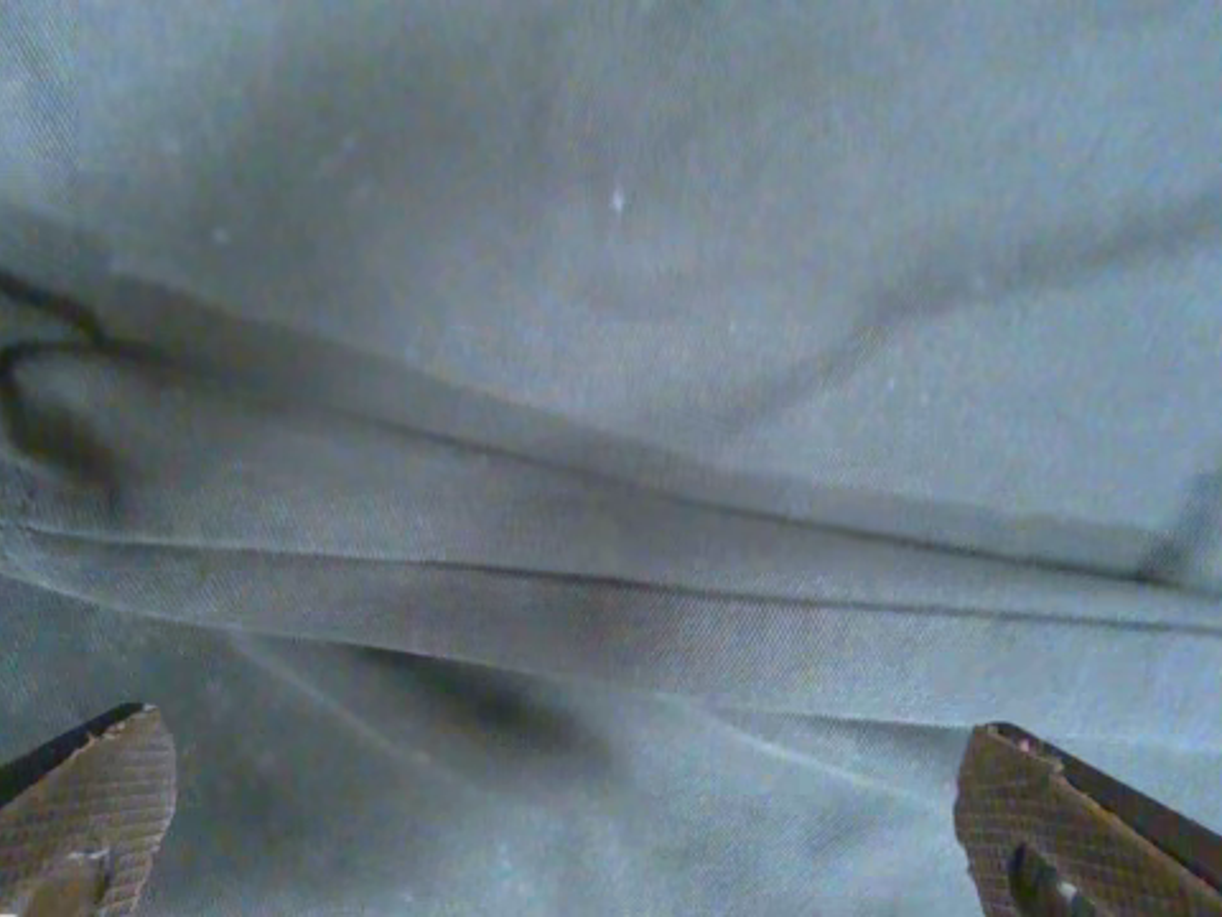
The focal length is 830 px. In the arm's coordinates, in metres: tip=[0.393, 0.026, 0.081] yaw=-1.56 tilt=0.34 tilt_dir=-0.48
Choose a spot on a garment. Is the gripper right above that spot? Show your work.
Garment: at (724, 368)
Spot straight below the gripper: (500, 557)
Gap right in the image ≈ 0.049 m
Gap up in the image ≈ 0.040 m
Image right, in the arm's axes = (cos(yaw), sin(yaw)) = (cos(-1.56), sin(-1.56)) = (0.011, -1.000)
Image up, in the arm's axes = (-sin(yaw), cos(yaw)) = (1.000, 0.011)
Move = gap right × image right + gap up × image up = 0.049 × (0.011, -1.000) + 0.040 × (1.000, 0.011) = (0.041, -0.049) m
Target = tip + move = (0.393, 0.026) + (0.041, -0.049) = (0.434, -0.023) m
Length of the move = √(0.041² + (-0.049)²) = 0.064 m
Lined up (within 0.02 m)? 0.064 ≥ 0.02, so no
